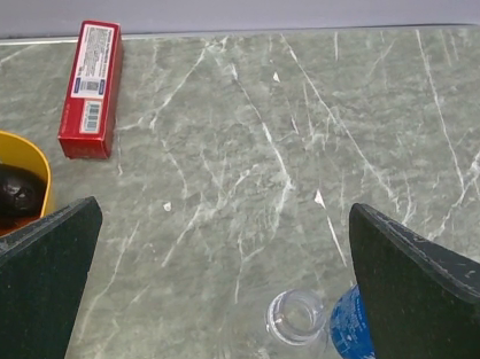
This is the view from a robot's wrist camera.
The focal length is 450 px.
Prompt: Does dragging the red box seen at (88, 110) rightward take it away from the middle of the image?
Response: No

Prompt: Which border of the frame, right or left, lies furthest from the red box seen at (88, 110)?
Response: Right

